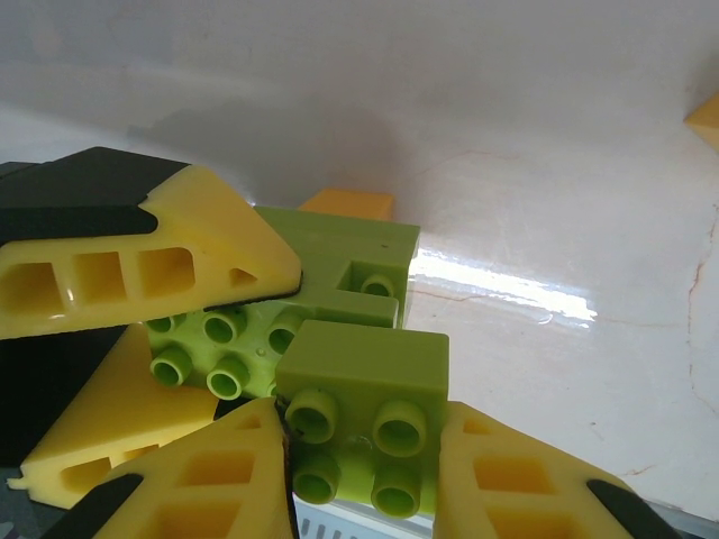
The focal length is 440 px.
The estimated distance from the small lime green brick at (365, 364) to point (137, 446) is 2.5 in.
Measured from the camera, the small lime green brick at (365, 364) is 3.3 in away.
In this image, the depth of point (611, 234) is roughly 7.0 in.
